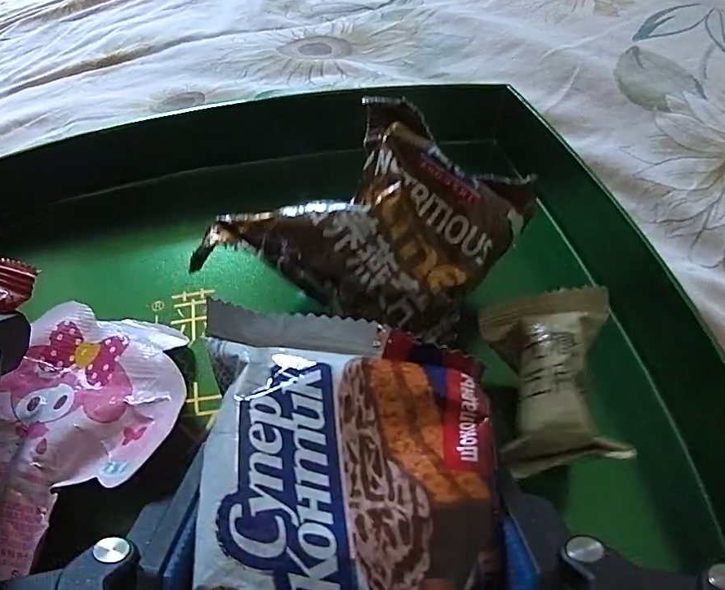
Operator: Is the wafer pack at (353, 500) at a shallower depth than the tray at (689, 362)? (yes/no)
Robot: yes
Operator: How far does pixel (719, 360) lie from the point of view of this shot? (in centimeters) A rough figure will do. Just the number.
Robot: 12
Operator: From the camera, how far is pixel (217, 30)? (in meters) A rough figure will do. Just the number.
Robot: 0.36
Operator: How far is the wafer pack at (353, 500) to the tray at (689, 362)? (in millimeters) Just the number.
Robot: 116
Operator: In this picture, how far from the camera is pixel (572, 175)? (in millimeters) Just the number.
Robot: 184
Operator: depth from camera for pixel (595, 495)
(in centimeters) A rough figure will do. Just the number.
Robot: 12
